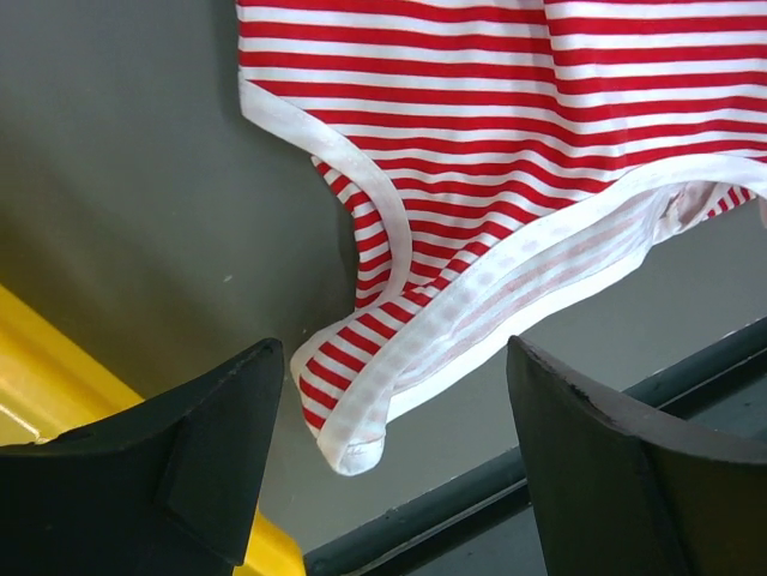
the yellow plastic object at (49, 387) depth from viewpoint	5.1 inches
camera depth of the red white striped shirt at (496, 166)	7.1 inches
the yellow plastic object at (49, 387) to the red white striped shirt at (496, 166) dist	6.4 inches
